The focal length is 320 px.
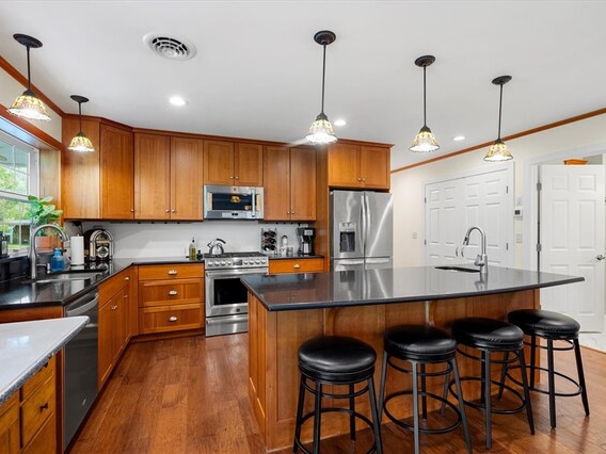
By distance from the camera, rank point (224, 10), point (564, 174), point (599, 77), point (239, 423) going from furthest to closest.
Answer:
point (564, 174)
point (599, 77)
point (239, 423)
point (224, 10)

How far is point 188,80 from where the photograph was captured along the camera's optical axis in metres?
2.51

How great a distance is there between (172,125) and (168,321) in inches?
85.6

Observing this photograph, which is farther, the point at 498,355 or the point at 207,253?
the point at 207,253

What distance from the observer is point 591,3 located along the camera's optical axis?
164 cm

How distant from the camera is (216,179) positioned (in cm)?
404

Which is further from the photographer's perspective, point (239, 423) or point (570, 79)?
point (570, 79)

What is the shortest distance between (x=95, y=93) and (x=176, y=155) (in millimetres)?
1194

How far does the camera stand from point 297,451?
1.79 meters

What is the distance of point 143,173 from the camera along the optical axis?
148 inches

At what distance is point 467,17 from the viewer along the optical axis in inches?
68.9

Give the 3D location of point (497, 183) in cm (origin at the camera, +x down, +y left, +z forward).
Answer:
(-56, -252, 413)

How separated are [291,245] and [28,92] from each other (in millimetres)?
3313

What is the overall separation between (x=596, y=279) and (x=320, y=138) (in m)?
3.94

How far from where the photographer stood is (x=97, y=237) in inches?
147

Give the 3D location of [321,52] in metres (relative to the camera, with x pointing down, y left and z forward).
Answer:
(-1.14, -0.12, 2.10)

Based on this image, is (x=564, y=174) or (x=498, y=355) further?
(x=564, y=174)

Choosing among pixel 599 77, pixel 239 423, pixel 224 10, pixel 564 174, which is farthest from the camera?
pixel 564 174

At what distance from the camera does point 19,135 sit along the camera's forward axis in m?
2.62

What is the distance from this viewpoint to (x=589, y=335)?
3673 millimetres

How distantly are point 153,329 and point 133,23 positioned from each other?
2.91 meters

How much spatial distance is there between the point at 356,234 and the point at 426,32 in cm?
258

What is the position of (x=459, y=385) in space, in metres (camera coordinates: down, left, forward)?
(0.85, -0.84, 1.72)
